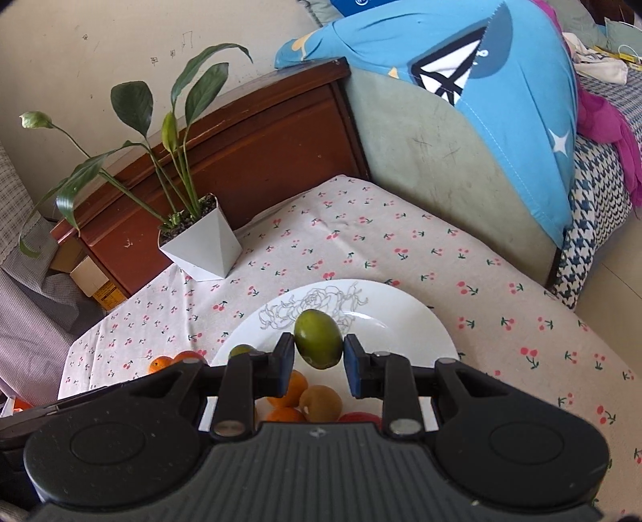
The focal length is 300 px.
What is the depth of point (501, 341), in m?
0.183
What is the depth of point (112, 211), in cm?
34.8
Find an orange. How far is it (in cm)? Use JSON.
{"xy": [297, 385], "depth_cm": 19.8}
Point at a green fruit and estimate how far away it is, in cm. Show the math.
Location: (317, 334)
Endpoints: (308, 309), (328, 368)
Apparent size = sqrt((328 - 308)^2 + (368 - 309)^2) = 62 px
Actual size ≈ 3.1 cm
Depth = focal length * actual size / apparent size = 300 * 3.1 / 62 = 15.0 cm
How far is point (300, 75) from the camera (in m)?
0.342
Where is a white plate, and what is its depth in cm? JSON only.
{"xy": [386, 319], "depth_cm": 22.8}
